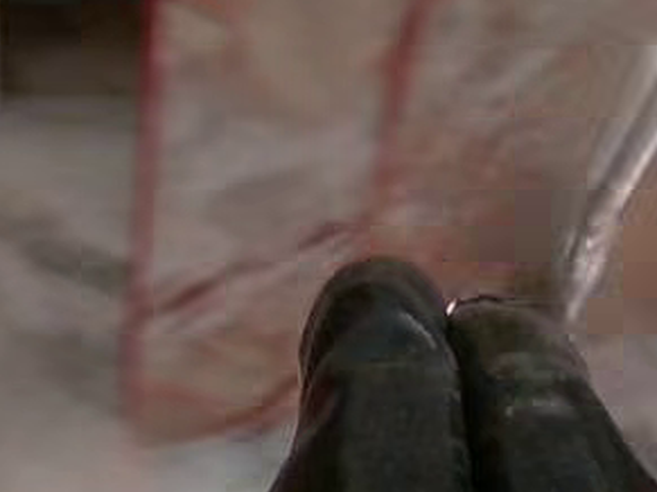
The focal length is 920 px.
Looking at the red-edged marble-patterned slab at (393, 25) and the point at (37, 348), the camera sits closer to the red-edged marble-patterned slab at (393, 25).
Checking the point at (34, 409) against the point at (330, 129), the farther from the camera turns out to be the point at (34, 409).
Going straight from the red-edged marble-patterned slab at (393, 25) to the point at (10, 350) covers 615 mm.
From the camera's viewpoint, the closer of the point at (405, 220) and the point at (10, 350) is the point at (405, 220).
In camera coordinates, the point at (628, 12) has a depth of 569 mm.
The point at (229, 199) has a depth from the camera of 544 mm.
